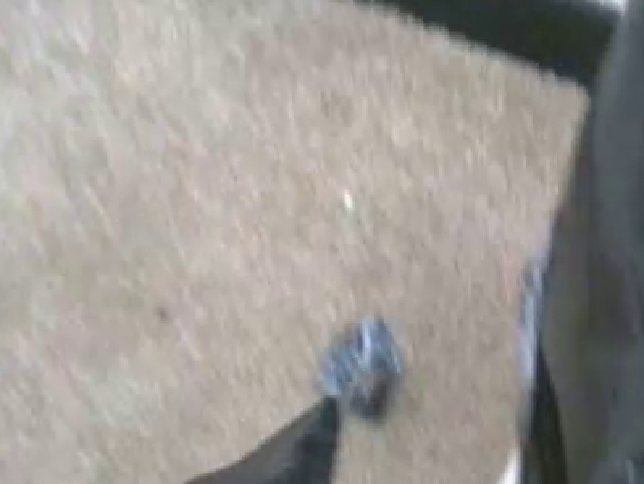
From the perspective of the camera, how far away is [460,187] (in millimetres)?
465

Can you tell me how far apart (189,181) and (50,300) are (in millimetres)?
82

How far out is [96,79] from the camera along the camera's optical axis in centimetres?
46.3

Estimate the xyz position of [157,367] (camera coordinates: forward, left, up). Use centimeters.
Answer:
(39.7, 7.6, -4.6)

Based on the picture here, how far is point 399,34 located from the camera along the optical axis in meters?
0.51

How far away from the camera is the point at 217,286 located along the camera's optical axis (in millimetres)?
418

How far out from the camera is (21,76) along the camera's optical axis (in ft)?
1.50

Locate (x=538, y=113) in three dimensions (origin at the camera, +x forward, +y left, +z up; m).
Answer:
(0.496, -0.138, 0.062)

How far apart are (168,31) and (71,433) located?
0.609ft

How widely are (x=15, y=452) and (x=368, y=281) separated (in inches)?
6.97

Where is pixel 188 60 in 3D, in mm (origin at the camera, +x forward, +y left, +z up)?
(476, 70, 74)

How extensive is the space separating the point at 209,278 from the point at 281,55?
12.2 centimetres

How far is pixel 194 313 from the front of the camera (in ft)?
1.35

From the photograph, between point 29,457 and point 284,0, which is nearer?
point 29,457

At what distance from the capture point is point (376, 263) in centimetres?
43.5

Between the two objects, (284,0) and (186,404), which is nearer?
(186,404)

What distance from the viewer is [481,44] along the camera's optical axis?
1.697 feet

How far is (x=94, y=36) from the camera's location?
475 millimetres

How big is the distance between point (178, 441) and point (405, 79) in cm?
21.6

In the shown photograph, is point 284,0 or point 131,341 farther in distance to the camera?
point 284,0

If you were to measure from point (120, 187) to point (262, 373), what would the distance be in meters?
0.10
